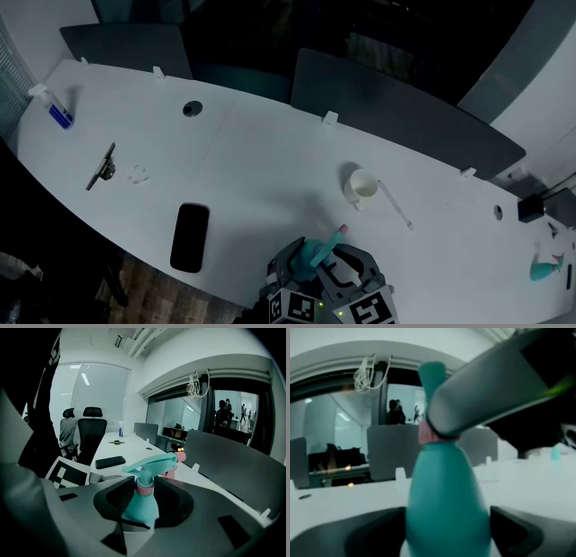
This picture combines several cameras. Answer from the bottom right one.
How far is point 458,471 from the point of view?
59 millimetres

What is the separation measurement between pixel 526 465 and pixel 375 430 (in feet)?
2.722

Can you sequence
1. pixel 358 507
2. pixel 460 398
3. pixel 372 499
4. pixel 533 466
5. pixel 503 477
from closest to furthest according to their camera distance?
pixel 460 398 → pixel 358 507 → pixel 372 499 → pixel 503 477 → pixel 533 466

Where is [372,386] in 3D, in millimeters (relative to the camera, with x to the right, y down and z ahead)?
(-536, -495, 803)

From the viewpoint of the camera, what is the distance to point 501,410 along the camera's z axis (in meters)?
0.034

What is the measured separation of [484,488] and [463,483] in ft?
0.854

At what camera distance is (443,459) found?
0.061m

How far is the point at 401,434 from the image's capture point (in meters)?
0.455

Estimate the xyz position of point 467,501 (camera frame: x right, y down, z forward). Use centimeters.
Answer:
(2.0, 3.6, 5.3)

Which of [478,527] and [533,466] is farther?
[533,466]

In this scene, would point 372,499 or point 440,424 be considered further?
point 372,499

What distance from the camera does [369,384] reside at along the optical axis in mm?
730

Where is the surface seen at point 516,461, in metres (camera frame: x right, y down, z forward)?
(0.627, 0.125, 0.597)

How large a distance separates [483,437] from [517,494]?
469 millimetres

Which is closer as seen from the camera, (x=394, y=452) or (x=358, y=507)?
(x=358, y=507)

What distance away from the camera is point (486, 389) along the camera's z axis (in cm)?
3.3

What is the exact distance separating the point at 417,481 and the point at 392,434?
0.419 meters

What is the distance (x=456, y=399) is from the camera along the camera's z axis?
4.0 cm

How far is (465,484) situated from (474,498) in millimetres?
12

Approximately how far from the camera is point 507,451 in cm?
74.6

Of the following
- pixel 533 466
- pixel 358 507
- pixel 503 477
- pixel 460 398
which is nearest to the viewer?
pixel 460 398

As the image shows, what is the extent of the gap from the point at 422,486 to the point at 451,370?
1276 mm

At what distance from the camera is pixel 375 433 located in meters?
0.420
